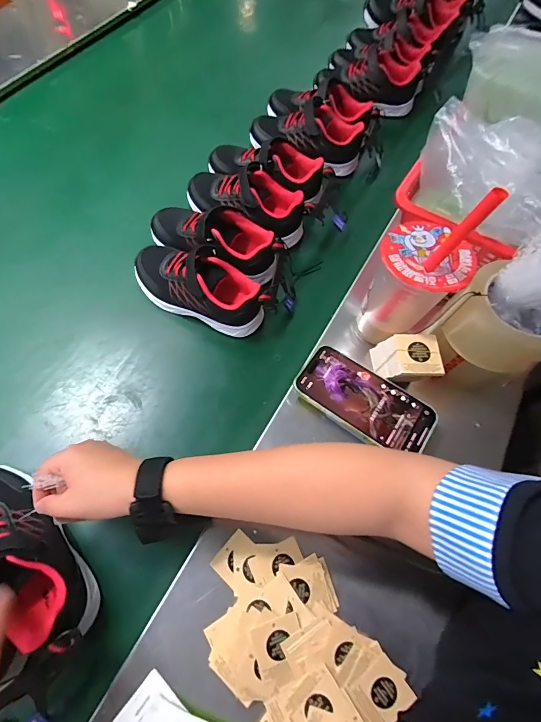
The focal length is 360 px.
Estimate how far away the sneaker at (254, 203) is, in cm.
55.0
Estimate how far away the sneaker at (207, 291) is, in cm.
48.8
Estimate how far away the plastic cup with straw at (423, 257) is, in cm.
37.2
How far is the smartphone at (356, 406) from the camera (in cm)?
40.2
